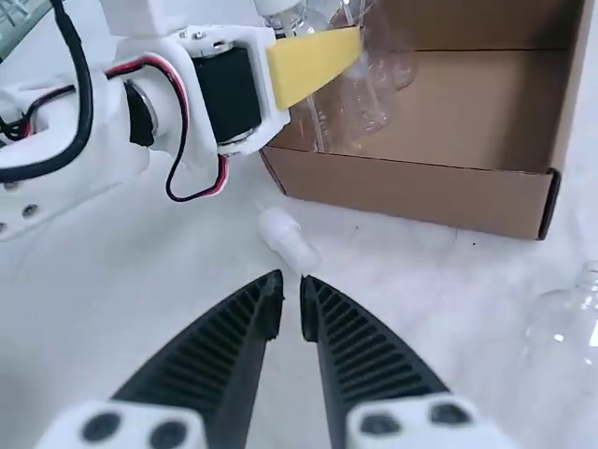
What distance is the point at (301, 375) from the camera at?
21.1 cm
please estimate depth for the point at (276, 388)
21.1 cm
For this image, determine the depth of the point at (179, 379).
8.5 cm
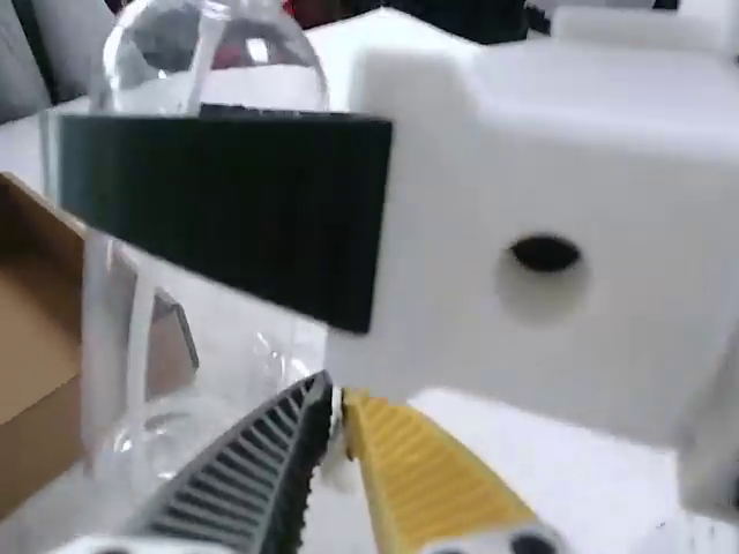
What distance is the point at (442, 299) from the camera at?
5.5 cm
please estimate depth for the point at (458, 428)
25.3 cm
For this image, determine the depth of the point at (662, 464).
24.6 cm
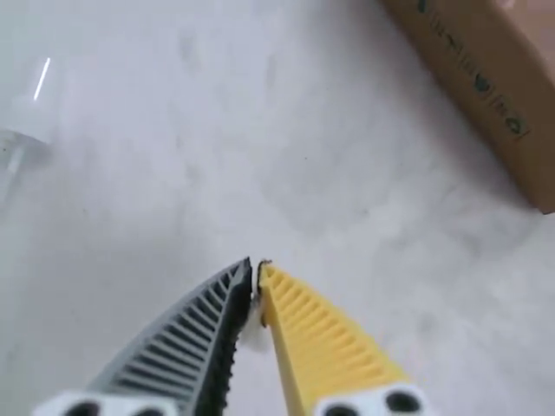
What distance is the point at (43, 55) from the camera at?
20.7 cm
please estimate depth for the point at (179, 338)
9.5 cm
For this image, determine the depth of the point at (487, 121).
17.6 cm
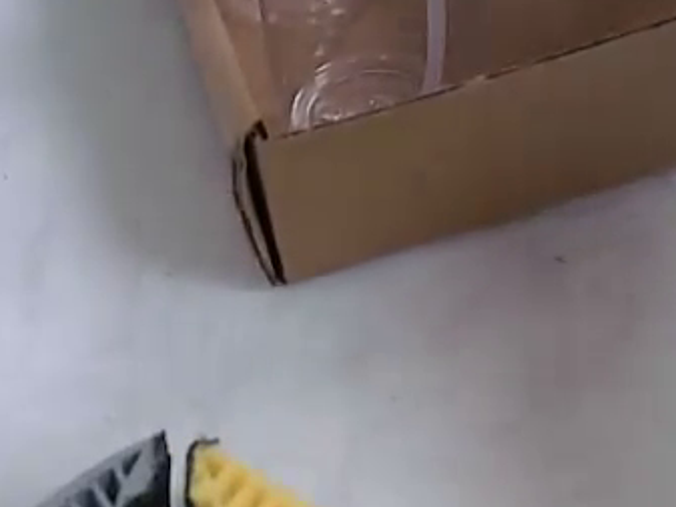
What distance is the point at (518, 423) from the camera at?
17.2 cm
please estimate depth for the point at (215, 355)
18.3 cm
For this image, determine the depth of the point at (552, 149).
17.8 cm
